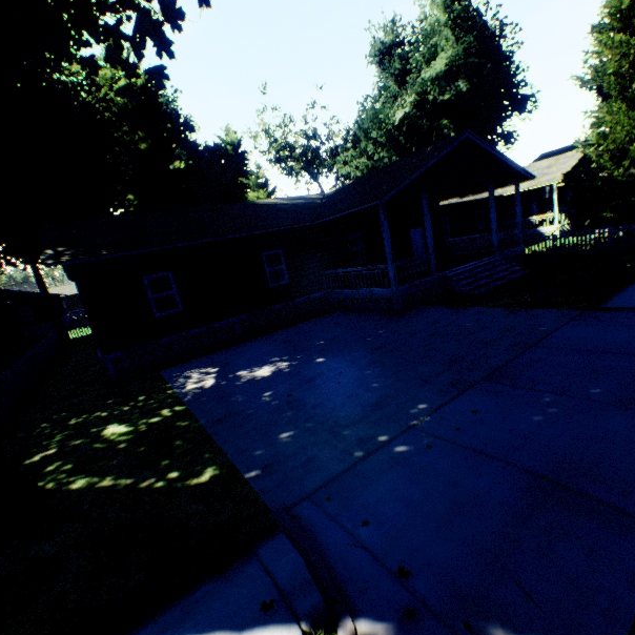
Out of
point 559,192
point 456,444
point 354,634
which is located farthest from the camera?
point 559,192

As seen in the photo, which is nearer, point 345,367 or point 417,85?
point 345,367

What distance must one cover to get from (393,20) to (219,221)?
44.8 meters

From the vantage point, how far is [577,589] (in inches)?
109

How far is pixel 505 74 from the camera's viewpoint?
4256cm

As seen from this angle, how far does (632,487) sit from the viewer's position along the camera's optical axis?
11.8 feet

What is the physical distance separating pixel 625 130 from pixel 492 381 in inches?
735

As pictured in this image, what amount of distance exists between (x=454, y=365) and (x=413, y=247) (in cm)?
1447

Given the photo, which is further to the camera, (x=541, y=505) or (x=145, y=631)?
(x=541, y=505)

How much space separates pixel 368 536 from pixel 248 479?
89.1 inches

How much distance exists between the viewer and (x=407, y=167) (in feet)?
46.6

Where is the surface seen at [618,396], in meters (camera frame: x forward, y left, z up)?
(5.12, -4.68, -1.23)

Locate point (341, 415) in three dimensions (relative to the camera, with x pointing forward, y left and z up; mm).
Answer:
(6585, -467, -1937)

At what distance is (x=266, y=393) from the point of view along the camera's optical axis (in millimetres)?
8486

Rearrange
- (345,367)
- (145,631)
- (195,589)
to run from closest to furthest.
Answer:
(145,631) → (195,589) → (345,367)

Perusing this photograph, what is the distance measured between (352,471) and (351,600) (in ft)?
6.14

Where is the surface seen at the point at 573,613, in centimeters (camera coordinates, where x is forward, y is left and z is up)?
(262, -205, -237)

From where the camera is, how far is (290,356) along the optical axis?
11.1 metres

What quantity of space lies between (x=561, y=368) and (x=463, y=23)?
144ft

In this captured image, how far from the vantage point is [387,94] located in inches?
1719

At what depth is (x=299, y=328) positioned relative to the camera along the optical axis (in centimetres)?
1499

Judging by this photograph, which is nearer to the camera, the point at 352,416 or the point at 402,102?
the point at 352,416

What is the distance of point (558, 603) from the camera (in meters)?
2.71
